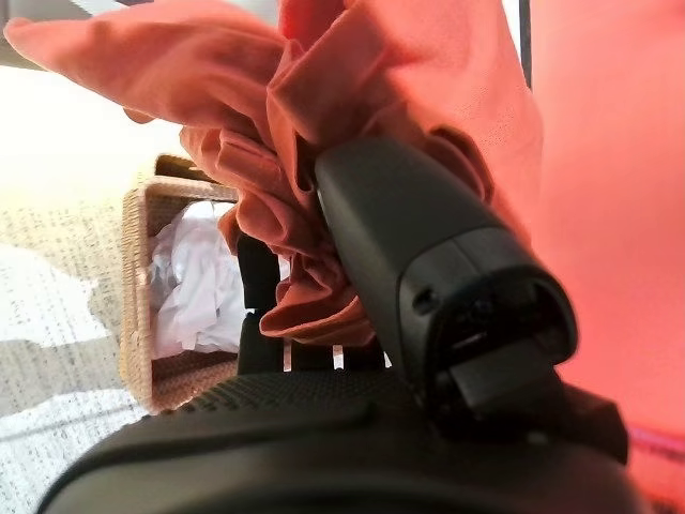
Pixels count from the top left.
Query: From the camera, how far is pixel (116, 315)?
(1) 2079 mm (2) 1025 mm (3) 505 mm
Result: (3) 505 mm
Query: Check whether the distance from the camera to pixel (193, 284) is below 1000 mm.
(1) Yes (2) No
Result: (1) Yes
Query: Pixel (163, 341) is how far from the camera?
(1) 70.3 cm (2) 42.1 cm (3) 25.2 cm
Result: (2) 42.1 cm
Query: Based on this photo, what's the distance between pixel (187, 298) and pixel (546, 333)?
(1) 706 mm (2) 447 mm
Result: (2) 447 mm
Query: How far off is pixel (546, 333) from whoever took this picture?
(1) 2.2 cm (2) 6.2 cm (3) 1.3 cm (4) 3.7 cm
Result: (2) 6.2 cm
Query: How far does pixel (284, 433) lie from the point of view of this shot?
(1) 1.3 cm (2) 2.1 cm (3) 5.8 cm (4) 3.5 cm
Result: (3) 5.8 cm
